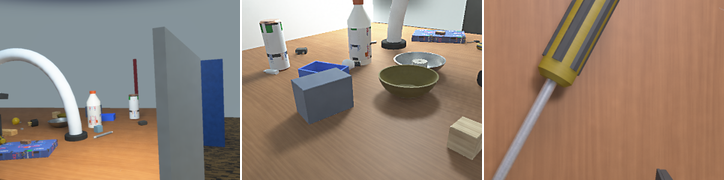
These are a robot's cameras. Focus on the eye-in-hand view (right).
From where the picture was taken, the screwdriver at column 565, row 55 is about 148 mm away.
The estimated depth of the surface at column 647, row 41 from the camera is 185 mm.
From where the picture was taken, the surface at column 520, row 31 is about 163 mm away.
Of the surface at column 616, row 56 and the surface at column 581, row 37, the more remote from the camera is the surface at column 616, row 56.
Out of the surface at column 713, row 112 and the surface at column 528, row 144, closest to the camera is the surface at column 528, row 144.
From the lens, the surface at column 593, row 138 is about 175 mm away.
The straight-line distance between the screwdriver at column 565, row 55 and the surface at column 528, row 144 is 58 mm.
